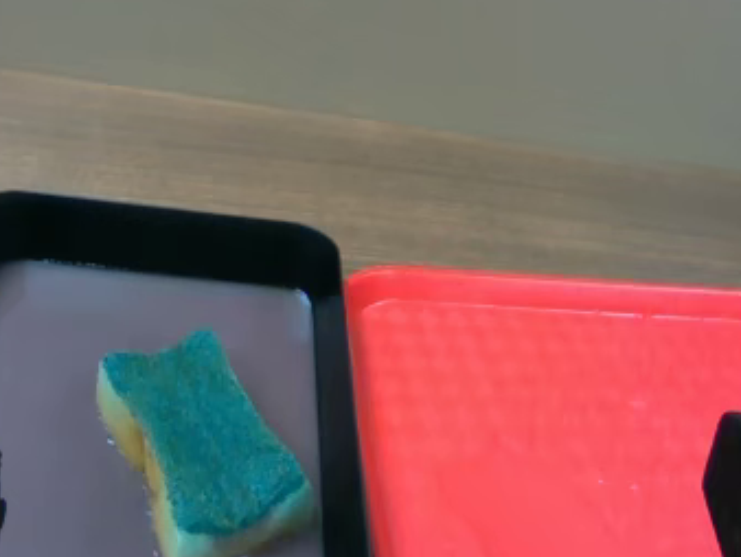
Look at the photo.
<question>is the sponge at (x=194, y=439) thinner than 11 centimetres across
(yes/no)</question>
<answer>Yes.</answer>
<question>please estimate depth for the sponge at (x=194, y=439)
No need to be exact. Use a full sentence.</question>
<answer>The range from the camera to the sponge at (x=194, y=439) is 26 centimetres.</answer>
